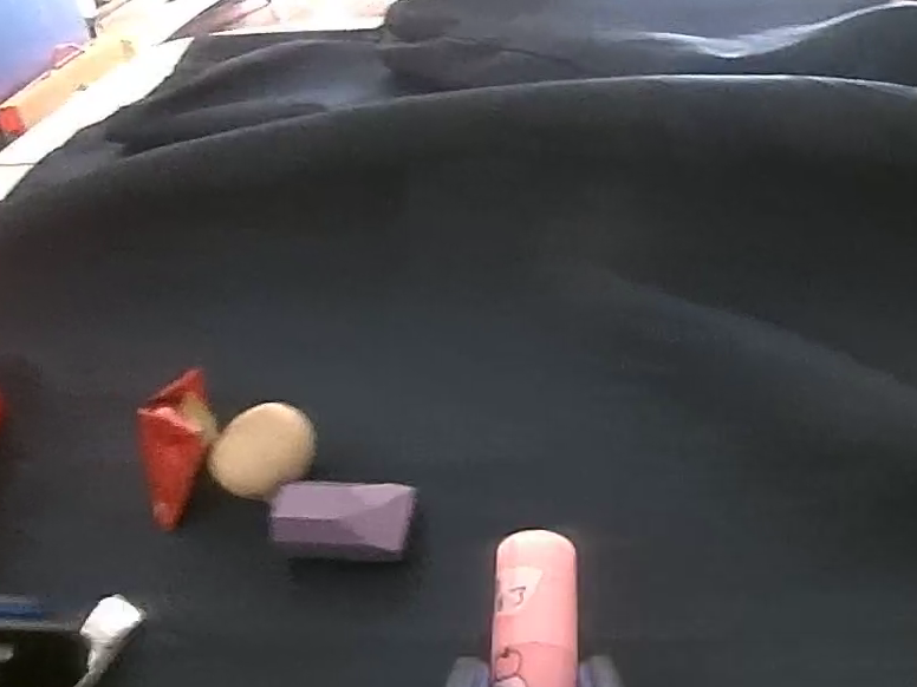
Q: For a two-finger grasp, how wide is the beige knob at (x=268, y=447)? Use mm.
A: Something like 32 mm.
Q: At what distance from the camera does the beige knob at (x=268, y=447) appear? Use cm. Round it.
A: That's 25 cm.
